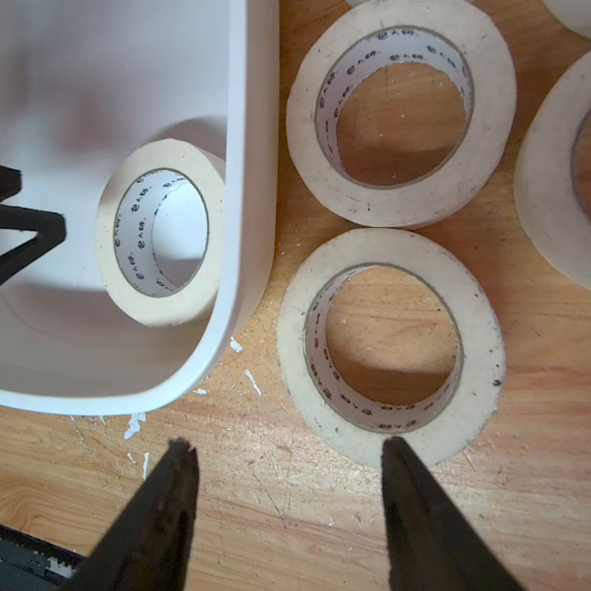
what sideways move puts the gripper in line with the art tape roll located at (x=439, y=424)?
right 0.073m

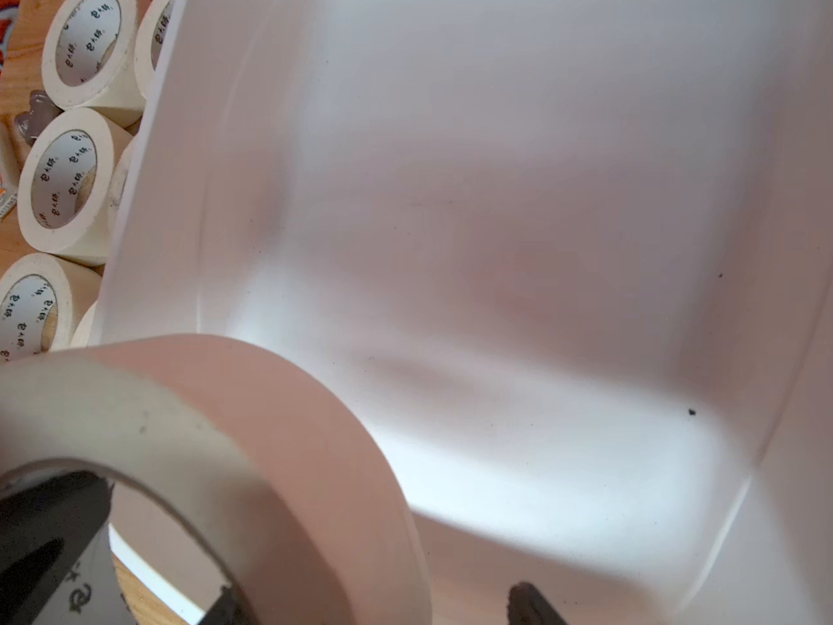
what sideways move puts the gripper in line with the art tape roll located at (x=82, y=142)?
left 0.252m

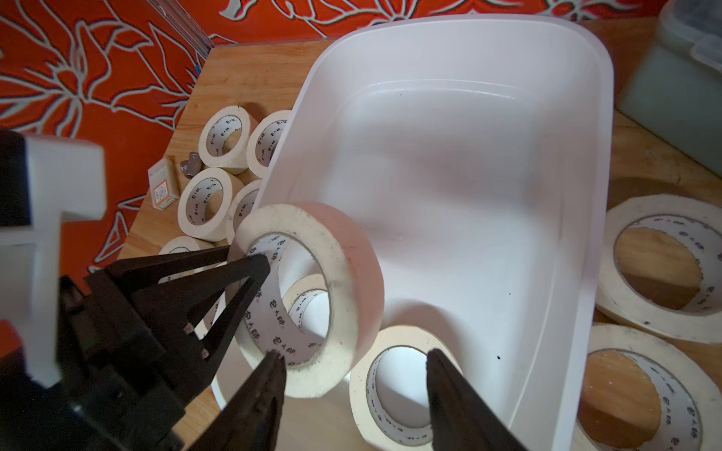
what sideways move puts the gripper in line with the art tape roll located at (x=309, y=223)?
left 0.029m

